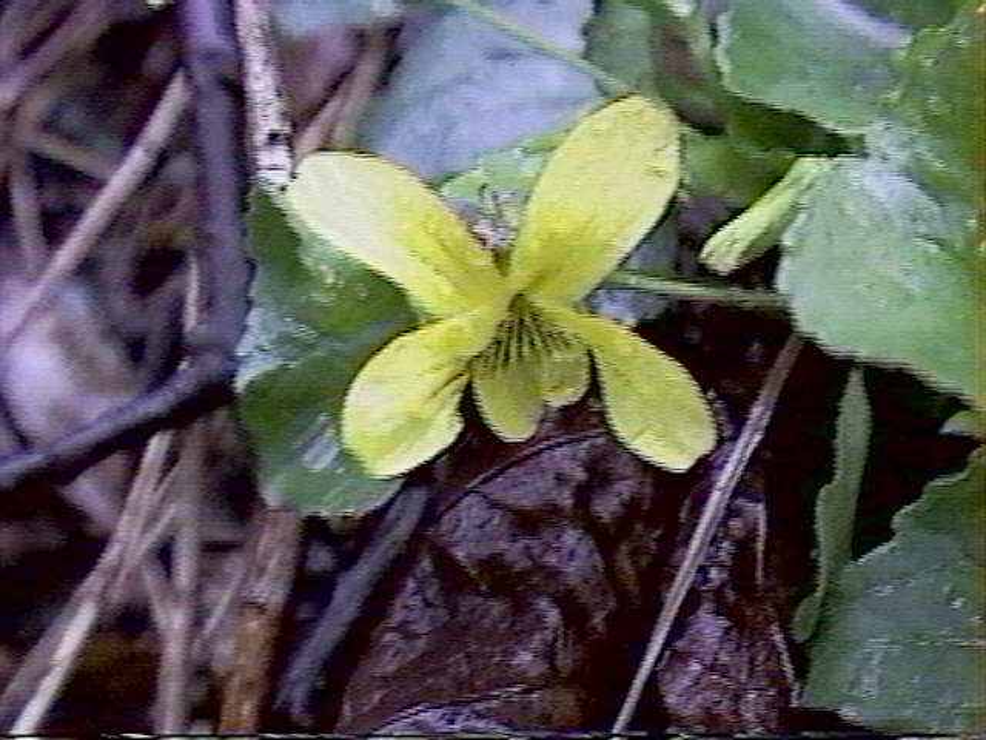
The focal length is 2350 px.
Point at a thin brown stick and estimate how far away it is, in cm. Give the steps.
Position in the image: (710, 523)
Endpoints: (615, 733), (797, 335)
Span in pixels = sqrt((797 - 615)^2 + (733 - 335)^2) = 438 px
Physical span: about 2.2 cm
Distance from the camera = focal length * physical span / span in pixels = 2350 * 2.2 / 438 = 11.8 cm
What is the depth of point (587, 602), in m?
0.123
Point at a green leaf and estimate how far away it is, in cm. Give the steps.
Position in the image: (310, 363)
Endpoints: (267, 196), (313, 511)
Span in pixels = sqrt((313 - 267)^2 + (511 - 196)^2) = 318 px
Physical span: about 1.6 cm
Distance from the camera = focal length * physical span / span in pixels = 2350 * 1.6 / 318 = 11.8 cm
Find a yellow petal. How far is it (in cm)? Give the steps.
Position in the image: (395, 230)
Endpoints: (301, 165), (504, 299)
Span in pixels = sqrt((504 - 301)^2 + (299 - 165)^2) = 243 px
Physical span: about 1.1 cm
Distance from the camera = focal length * physical span / span in pixels = 2350 * 1.1 / 243 = 10.6 cm
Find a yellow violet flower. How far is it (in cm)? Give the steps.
Position in the image: (509, 296)
Endpoints: (305, 225), (675, 361)
Span in pixels = sqrt((675 - 305)^2 + (361 - 225)^2) = 394 px
Physical span: about 1.9 cm
Distance from the camera = focal length * physical span / span in pixels = 2350 * 1.9 / 394 = 11.3 cm
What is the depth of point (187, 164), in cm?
13.1
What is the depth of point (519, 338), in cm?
11.5
